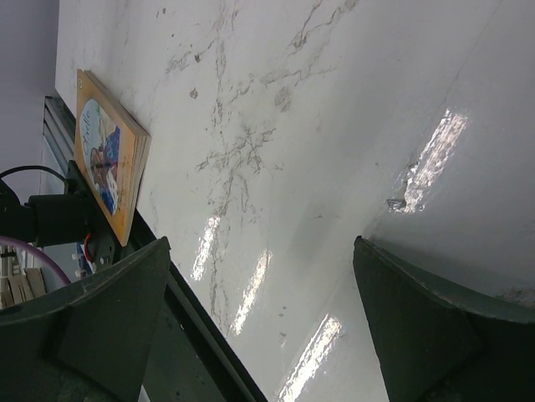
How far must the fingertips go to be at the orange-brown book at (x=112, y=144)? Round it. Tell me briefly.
The orange-brown book at (x=112, y=144) is located 10 in from the end effector's fingertips.
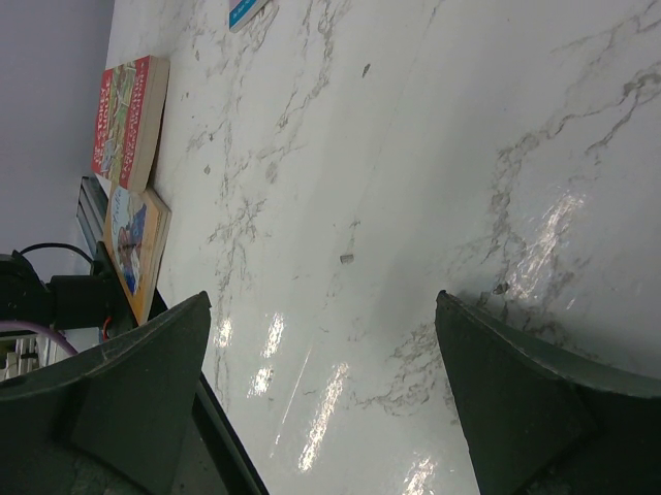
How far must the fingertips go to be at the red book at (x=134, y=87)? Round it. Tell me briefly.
The red book at (x=134, y=87) is located 15 in from the end effector's fingertips.
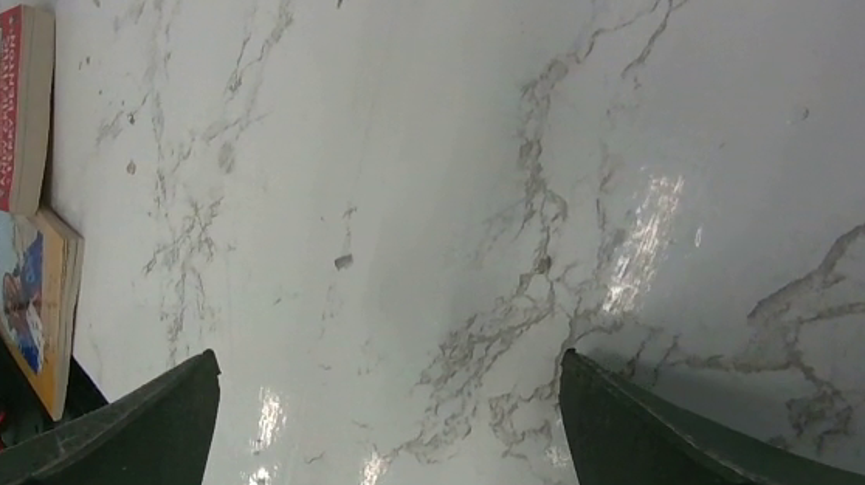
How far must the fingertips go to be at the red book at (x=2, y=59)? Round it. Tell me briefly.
The red book at (x=2, y=59) is located 16 in from the end effector's fingertips.
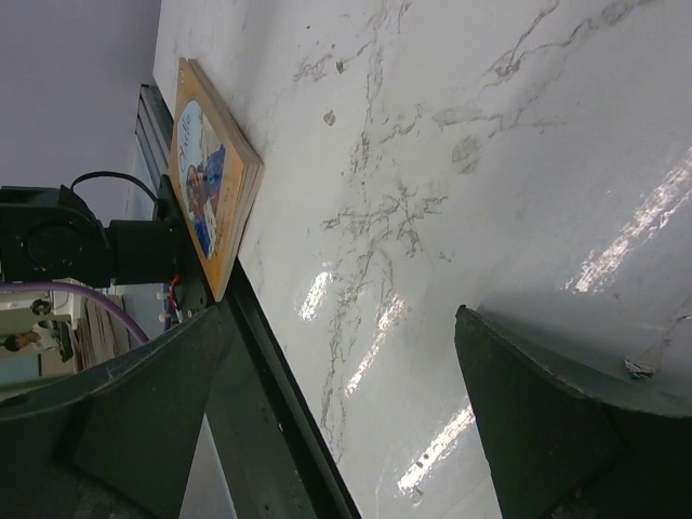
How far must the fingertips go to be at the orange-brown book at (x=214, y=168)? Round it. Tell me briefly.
The orange-brown book at (x=214, y=168) is located 9 in from the end effector's fingertips.
